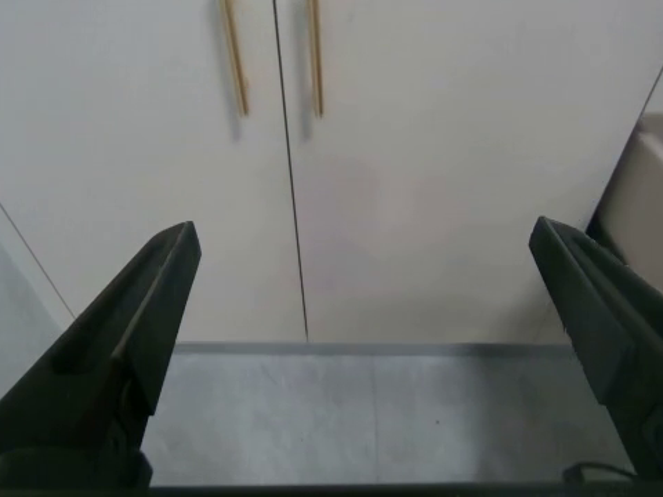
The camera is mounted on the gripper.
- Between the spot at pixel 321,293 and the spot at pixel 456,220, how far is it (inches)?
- Around 9.9 inches
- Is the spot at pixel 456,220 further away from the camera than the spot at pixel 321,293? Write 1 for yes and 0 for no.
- 0
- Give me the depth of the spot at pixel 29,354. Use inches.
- Around 29.3 inches
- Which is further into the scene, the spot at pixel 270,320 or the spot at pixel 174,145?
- The spot at pixel 270,320
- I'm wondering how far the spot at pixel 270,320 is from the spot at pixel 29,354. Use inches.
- Around 15.8 inches
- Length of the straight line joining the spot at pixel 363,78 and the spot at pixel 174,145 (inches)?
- Around 9.6 inches
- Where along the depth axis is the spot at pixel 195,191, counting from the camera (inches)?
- Around 23.7 inches
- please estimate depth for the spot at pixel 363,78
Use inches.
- Around 19.3 inches
